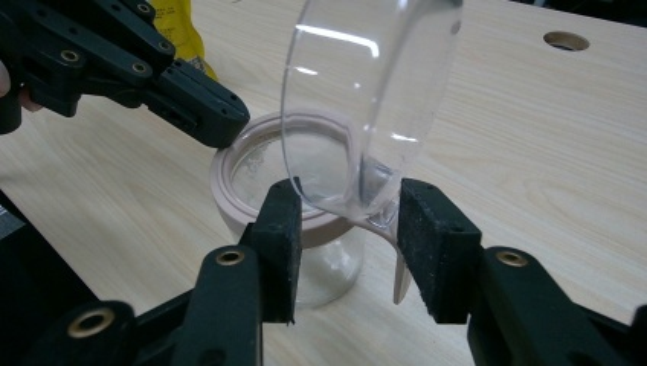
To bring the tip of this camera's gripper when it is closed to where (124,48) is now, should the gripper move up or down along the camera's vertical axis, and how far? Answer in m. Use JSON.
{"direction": "up", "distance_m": 0.067}

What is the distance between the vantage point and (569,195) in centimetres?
25.5

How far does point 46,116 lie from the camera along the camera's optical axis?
0.344 metres

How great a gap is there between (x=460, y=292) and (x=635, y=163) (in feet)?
1.000

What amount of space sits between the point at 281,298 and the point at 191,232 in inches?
7.64

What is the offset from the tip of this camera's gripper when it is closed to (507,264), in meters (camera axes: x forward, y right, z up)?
(-0.045, 0.029, -0.010)

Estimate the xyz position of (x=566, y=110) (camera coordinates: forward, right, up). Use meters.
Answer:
(0.320, 0.237, 0.070)

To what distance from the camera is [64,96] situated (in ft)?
0.457

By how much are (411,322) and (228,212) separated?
0.133 m

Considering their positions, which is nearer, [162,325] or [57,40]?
[162,325]

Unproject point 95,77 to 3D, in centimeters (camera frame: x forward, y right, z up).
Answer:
(13.2, -9.1, 4.2)

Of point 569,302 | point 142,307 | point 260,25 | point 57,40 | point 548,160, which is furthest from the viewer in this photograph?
point 260,25

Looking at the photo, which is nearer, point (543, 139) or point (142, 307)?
point (142, 307)

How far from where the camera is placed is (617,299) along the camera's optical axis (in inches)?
8.03

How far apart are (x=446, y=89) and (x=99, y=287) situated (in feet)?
1.148

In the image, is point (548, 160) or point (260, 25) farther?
point (260, 25)

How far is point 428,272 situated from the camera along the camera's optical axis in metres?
0.081

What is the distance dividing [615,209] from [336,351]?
23.1cm

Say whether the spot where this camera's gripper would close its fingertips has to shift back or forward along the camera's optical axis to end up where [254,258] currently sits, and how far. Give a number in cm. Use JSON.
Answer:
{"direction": "back", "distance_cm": 4.5}

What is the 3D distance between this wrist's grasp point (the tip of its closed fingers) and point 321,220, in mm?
25

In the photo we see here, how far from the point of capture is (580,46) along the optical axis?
412 mm

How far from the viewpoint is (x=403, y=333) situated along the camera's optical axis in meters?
0.196

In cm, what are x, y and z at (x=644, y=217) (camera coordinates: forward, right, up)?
(24.1, 23.5, -2.5)

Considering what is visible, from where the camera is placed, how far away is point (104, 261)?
23.4 cm

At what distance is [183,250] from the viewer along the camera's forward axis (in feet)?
0.779

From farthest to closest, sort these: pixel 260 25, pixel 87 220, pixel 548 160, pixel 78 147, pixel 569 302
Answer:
1. pixel 260 25
2. pixel 78 147
3. pixel 548 160
4. pixel 87 220
5. pixel 569 302

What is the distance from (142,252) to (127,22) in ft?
0.524
